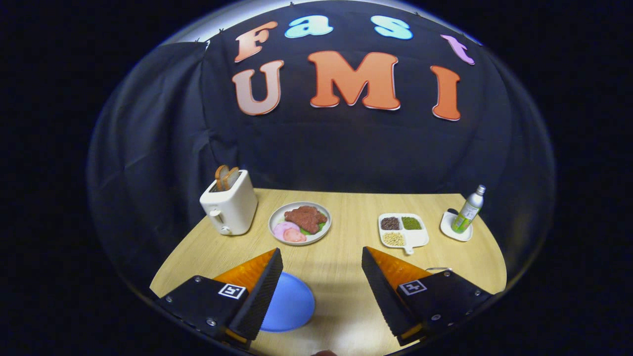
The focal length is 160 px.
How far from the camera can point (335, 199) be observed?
0.656 meters

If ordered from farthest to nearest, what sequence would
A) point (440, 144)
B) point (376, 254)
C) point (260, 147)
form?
1. point (260, 147)
2. point (440, 144)
3. point (376, 254)

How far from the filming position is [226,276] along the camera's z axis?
0.270 feet

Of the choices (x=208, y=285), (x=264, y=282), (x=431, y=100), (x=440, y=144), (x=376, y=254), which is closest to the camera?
(x=208, y=285)

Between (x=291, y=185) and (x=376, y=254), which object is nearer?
(x=376, y=254)

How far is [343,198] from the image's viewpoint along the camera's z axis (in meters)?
0.660

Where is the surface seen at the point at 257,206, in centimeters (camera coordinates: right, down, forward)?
(-26.9, 10.9, 64.3)

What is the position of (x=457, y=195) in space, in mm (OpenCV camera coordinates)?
(665, 60, 583)

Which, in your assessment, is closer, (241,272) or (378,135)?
(241,272)

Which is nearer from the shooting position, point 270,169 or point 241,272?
point 241,272

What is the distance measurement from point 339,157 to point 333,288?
1.817 feet

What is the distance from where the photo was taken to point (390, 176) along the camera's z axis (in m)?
0.671

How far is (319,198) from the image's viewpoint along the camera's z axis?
67.6cm

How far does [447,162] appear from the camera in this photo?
0.567 meters

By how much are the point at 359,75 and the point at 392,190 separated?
0.592 m

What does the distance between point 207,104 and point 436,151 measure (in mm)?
1165

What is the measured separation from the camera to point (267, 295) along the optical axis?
0.084 m

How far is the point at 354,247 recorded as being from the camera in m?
0.424

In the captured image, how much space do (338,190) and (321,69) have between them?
0.623m

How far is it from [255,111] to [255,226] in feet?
1.891

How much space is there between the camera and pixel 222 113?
66.3 centimetres

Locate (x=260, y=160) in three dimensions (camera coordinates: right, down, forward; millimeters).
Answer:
(-307, -140, 781)

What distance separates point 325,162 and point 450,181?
2.078 feet
